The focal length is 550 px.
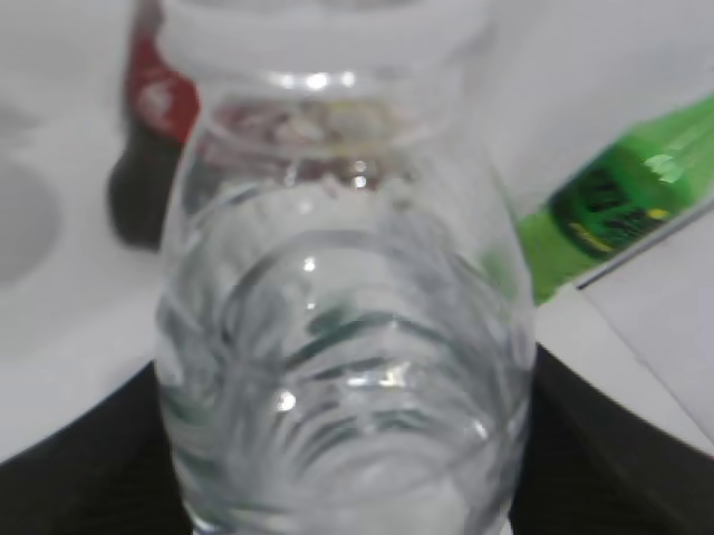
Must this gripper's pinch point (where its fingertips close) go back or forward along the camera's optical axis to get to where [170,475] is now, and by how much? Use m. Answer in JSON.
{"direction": "back", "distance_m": 0.034}

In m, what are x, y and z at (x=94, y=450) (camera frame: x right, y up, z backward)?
(-0.034, -0.026, -0.071)

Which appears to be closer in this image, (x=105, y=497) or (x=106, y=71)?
(x=105, y=497)

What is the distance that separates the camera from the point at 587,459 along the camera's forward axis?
7.2cm

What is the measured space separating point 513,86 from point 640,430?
41.7 centimetres

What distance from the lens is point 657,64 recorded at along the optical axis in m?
0.38

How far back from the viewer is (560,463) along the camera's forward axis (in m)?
0.08

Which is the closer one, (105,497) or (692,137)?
(105,497)

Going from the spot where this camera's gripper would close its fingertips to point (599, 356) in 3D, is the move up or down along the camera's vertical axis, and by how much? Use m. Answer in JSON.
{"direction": "down", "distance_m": 0.060}

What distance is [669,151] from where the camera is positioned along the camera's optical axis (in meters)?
0.30

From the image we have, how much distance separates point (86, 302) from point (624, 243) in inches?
11.96

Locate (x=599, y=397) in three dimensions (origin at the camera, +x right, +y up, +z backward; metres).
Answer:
(0.038, -0.024, -0.087)

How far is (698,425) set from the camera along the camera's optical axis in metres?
0.43

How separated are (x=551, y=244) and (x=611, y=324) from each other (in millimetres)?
148

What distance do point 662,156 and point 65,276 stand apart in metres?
0.33

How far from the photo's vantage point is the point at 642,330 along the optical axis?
44.5cm

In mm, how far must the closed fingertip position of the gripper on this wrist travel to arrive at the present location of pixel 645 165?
251

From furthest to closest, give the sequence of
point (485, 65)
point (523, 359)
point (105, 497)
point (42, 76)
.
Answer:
point (485, 65) → point (42, 76) → point (523, 359) → point (105, 497)

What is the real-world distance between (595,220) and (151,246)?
262mm

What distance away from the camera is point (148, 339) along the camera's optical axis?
0.941 feet

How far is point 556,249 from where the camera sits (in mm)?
353

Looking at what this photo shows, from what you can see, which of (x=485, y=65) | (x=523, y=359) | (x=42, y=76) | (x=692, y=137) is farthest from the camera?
(x=485, y=65)

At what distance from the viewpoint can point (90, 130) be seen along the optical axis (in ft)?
1.16

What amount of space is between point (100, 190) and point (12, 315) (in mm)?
91

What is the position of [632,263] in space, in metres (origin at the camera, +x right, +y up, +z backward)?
(0.216, -0.013, -0.437)

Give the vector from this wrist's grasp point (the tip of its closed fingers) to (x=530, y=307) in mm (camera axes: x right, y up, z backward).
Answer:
(129, -19, -289)

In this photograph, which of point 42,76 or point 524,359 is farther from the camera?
point 42,76
